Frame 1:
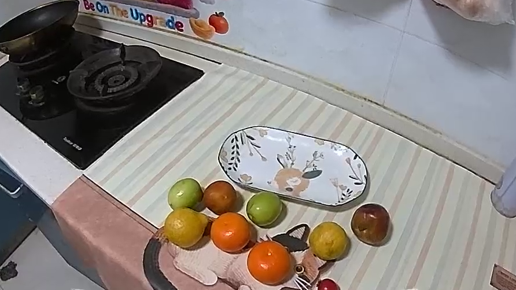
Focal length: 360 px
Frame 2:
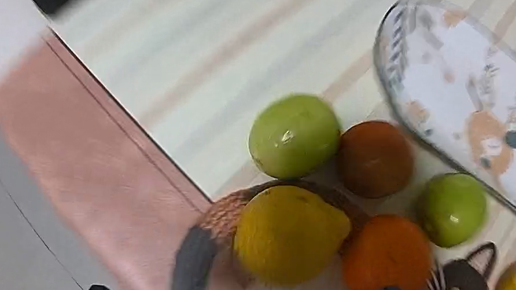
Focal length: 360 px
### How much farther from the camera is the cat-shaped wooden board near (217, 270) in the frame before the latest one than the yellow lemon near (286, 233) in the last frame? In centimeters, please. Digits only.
34.3

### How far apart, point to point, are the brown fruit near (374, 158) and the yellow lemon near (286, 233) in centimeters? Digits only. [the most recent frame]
7.8

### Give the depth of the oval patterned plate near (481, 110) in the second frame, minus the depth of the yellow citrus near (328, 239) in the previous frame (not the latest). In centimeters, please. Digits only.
-24.7

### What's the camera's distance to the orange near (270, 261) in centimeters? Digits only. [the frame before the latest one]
51.0

